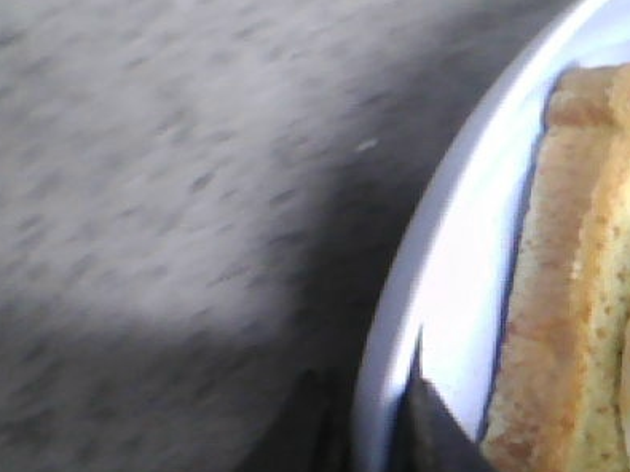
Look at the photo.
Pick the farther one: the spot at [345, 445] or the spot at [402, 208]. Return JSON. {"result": "spot at [402, 208]"}
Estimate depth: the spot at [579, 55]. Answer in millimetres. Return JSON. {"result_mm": 163}
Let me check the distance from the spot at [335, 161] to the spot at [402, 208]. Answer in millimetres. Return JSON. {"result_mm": 20}
